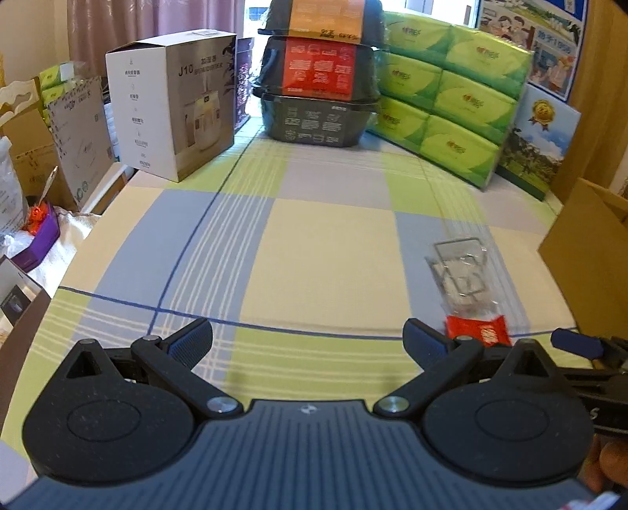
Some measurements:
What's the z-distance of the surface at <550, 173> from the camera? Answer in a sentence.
The camera depth at the surface at <550, 173> is 0.397 metres.
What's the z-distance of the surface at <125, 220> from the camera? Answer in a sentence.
The camera depth at the surface at <125, 220> is 0.291 metres.
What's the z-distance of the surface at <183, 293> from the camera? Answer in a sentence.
The camera depth at the surface at <183, 293> is 0.237 metres.
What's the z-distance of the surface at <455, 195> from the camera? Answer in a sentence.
The camera depth at the surface at <455, 195> is 0.399 metres.
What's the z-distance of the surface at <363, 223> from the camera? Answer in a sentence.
The camera depth at the surface at <363, 223> is 0.327 metres.
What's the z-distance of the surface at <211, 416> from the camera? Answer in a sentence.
The camera depth at the surface at <211, 416> is 0.056 metres.
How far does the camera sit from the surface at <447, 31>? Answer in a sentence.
The surface at <447, 31> sits 0.320 metres from the camera.
